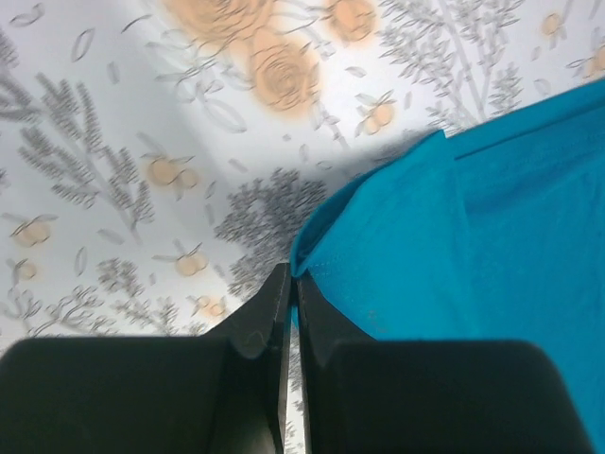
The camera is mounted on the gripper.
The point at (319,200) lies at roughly 7.4 in from the camera.
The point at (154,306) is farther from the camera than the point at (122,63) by 1.6 in.
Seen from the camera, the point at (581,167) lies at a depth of 8.3 in.
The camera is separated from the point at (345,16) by 6.3 in.
